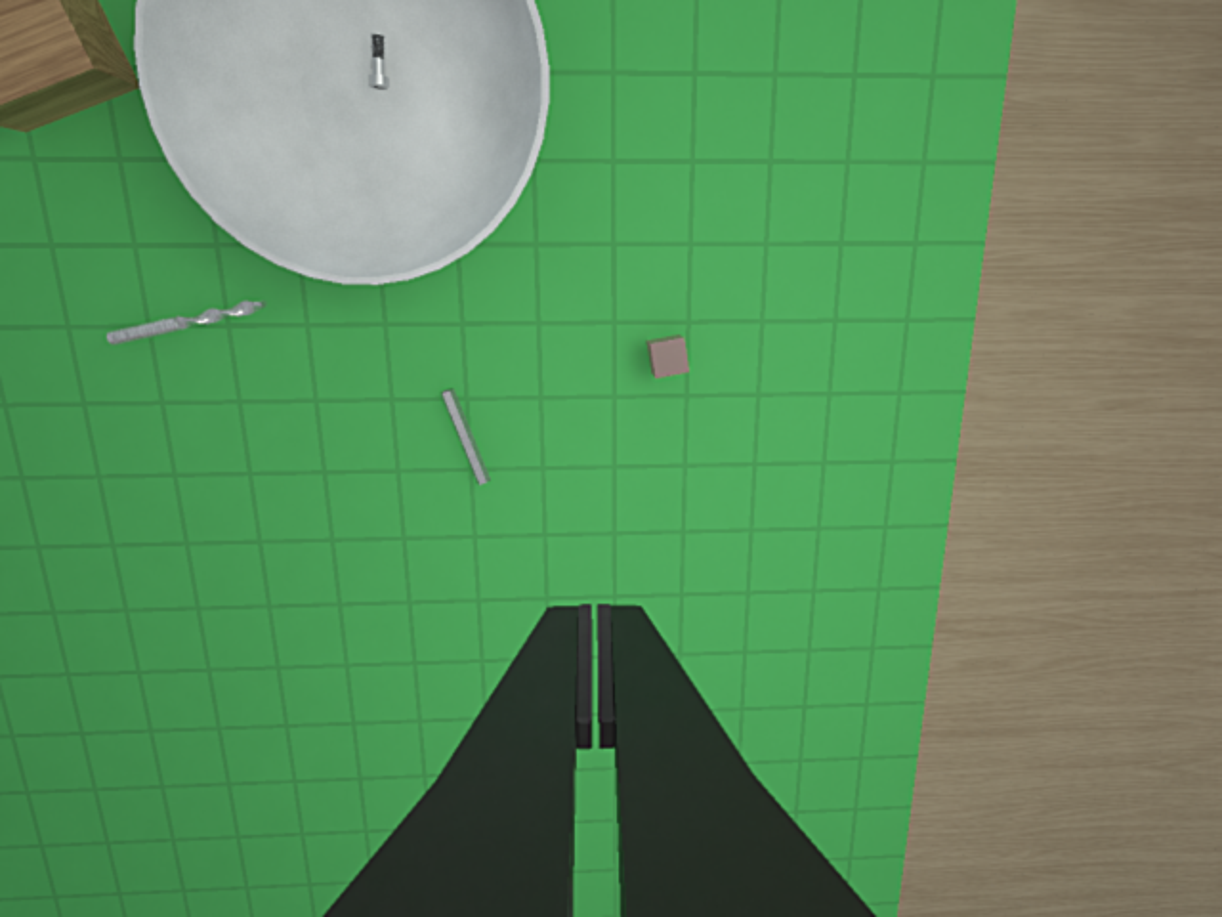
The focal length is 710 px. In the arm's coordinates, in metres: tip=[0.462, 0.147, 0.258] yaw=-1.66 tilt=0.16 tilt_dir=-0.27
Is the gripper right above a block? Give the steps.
Block: pixel (667, 356)
Spot straight below the gripper: (578, 376)
Offset right in the image ~ 0.045 m
Offset up in the image ~ 0.013 m
Image right, in the arm's axes = (cos(yaw), sin(yaw)) = (cos(-1.66), sin(-1.66)) = (-0.089, -0.996)
Image up, in the arm's axes = (-sin(yaw), cos(yaw)) = (0.996, -0.089)
Move = offset right * image right + offset up * image up = 0.045 * (-0.089, -0.996) + 0.013 * (0.996, -0.089) = (0.009, -0.046) m
Goal = tip + move = (0.462, 0.147) + (0.009, -0.046) = (0.471, 0.101) m
Length of the move = sqrt(0.009**2 + (-0.046)**2) = 0.047 m
Lined up (within 0.02 m)? 0.047 >= 0.02, so no
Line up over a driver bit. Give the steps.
Driver bit: pixel (464, 436)
Spot straight below the gripper: (578, 376)
Offset right in the image ~ -0.061 m
Offset up in the image ~ -0.031 m
Image right, in the arm's axes = (cos(yaw), sin(yaw)) = (cos(-1.66), sin(-1.66)) = (-0.089, -0.996)
Image up, in the arm's axes = (-sin(yaw), cos(yaw)) = (0.996, -0.089)
Move = offset right * image right + offset up * image up = -0.061 * (-0.089, -0.996) + (-0.031) * (0.996, -0.089) = (-0.025, 0.064) m
Goal = tip + move = (0.462, 0.147) + (-0.025, 0.064) = (0.437, 0.211) m
Length of the move = sqrt((-0.025)**2 + 0.064**2) = 0.069 m
Lined up to begin with (within 0.02 m)? 0.069 >= 0.02, so no
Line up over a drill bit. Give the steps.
Drill bit: pixel (180, 323)
Spot straight below the gripper: (578, 376)
Offset right in the image ~ -0.198 m
Offset up in the image ~ 0.028 m
Image right, in the arm's axes = (cos(yaw), sin(yaw)) = (cos(-1.66), sin(-1.66)) = (-0.089, -0.996)
Image up, in the arm's axes = (-sin(yaw), cos(yaw)) = (0.996, -0.089)
Move = offset right * image right + offset up * image up = -0.198 * (-0.089, -0.996) + 0.028 * (0.996, -0.089) = (0.046, 0.195) m
Goal = tip + move = (0.462, 0.147) + (0.046, 0.195) = (0.508, 0.342) m
Length of the move = sqrt(0.046**2 + 0.195**2) = 0.200 m
Lined up to begin with (within 0.02 m)? 0.200 >= 0.02, so no
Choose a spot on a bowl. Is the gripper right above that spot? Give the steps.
Bowl: pixel (338, 140)
Spot straight below the gripper: (578, 376)
Offset right in the image ~ -0.113 m
Offset up in the image ~ 0.114 m
Image right, in the arm's axes = (cos(yaw), sin(yaw)) = (cos(-1.66), sin(-1.66)) = (-0.089, -0.996)
Image up, in the arm's axes = (-sin(yaw), cos(yaw)) = (0.996, -0.089)
Move = offset right * image right + offset up * image up = -0.113 * (-0.089, -0.996) + 0.114 * (0.996, -0.089) = (0.124, 0.102) m
Goal = tip + move = (0.462, 0.147) + (0.124, 0.102) = (0.586, 0.249) m
Length of the move = sqrt(0.124**2 + 0.102**2) = 0.161 m
Lined up (within 0.02 m)? 0.161 >= 0.02, so no
